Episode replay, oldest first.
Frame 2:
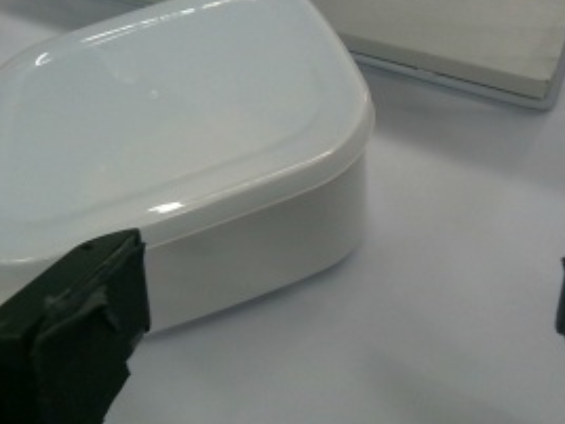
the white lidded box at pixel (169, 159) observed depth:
134 mm.
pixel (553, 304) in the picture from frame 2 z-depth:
149 mm.
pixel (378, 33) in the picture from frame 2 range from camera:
233 mm.
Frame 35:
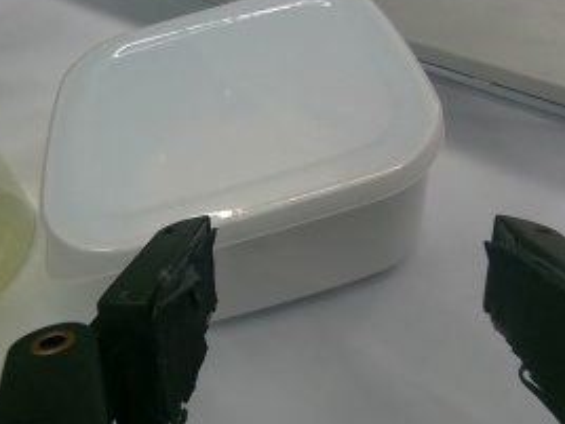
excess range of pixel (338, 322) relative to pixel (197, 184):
34 mm.
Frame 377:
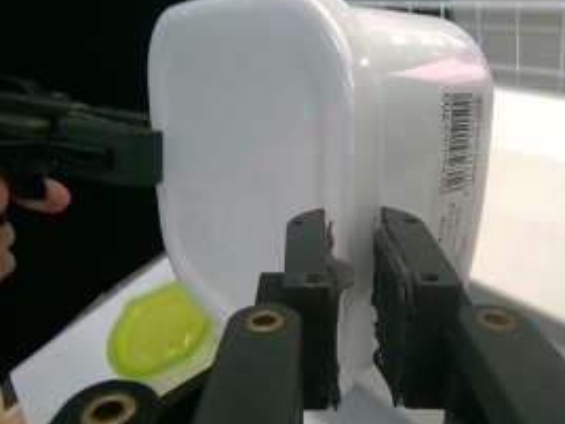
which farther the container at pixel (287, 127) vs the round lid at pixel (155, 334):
The round lid.
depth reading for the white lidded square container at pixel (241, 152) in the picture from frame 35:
141 mm.
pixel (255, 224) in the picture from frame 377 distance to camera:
169 mm.
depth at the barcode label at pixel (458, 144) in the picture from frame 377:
138 mm.
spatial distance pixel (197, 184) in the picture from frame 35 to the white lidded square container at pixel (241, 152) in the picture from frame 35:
17 mm.
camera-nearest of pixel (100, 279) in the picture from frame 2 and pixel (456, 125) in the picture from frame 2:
Pixel (100, 279) in the picture from frame 2.
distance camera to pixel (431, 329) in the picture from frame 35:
160 mm.
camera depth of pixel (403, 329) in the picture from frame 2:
154 mm.
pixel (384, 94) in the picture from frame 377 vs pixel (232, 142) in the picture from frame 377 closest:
Pixel (384, 94) in the picture from frame 377.
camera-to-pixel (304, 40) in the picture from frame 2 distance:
156 mm.
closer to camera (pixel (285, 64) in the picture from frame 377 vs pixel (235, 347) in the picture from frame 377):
Pixel (235, 347) in the picture from frame 377.
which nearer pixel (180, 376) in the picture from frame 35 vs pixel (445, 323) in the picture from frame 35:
Pixel (180, 376) in the picture from frame 35.
